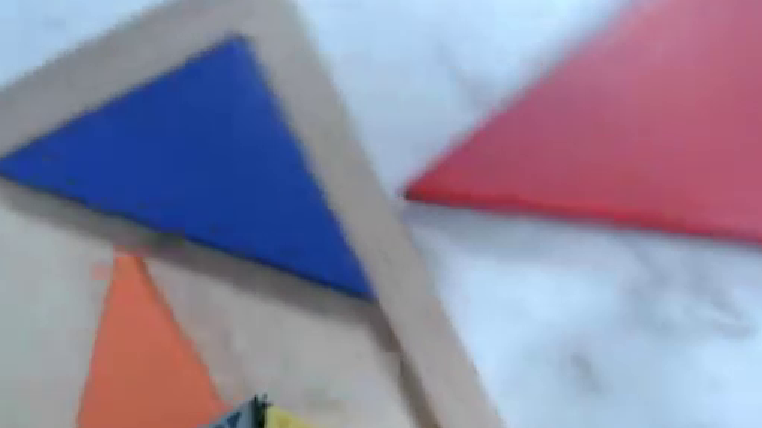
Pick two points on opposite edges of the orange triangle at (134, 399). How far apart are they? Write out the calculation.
Actual size: about 2.4 cm
Edges: (85, 388), (216, 420)
Size in pixels = sqrt((216 - 85)^2 + (420 - 388)^2) = 135 px
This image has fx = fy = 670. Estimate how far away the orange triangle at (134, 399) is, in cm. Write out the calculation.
Depth = focal length * actual size / size in pixels = 670 * 2.4 / 135 = 11.9 cm
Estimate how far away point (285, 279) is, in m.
0.121
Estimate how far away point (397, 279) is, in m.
0.114
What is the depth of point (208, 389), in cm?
11.9
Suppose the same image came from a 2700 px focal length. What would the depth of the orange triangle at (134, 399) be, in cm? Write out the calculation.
Depth = focal length * actual size / size in pixels = 2700 * 2.4 / 135 = 48.0 cm
